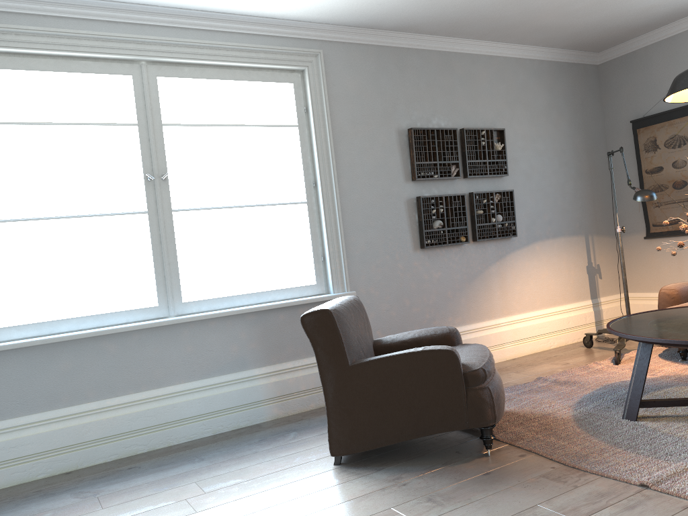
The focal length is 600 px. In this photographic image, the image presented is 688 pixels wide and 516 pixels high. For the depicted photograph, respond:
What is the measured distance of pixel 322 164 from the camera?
171 inches

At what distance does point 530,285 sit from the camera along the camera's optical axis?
5.32 metres

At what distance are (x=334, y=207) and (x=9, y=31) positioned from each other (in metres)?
2.28

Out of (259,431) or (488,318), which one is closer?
(259,431)

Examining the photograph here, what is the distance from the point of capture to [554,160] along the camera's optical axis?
219 inches

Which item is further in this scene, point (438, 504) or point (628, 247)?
point (628, 247)

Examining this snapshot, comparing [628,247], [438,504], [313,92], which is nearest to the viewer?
[438,504]

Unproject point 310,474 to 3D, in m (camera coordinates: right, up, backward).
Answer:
(-0.17, -1.07, -2.91)

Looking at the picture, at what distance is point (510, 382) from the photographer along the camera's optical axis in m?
4.28

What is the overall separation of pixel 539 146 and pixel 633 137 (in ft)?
3.22

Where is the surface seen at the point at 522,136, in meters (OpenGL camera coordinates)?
(1.61, 1.06, -5.38)

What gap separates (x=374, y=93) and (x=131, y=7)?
6.01 feet

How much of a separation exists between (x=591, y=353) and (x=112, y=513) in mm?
3870

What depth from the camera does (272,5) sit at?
12.9 feet

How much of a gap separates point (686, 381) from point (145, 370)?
3.37 meters

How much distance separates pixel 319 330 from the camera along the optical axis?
296cm

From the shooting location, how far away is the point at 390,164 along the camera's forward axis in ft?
15.3

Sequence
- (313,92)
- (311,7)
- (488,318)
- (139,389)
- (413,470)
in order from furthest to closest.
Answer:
1. (488,318)
2. (313,92)
3. (311,7)
4. (139,389)
5. (413,470)

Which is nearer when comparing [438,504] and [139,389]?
[438,504]

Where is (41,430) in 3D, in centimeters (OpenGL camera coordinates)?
(-170, -99, -334)

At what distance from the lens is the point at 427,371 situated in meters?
2.85

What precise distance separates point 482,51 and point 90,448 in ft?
14.1

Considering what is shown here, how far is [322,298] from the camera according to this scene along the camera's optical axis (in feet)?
13.8
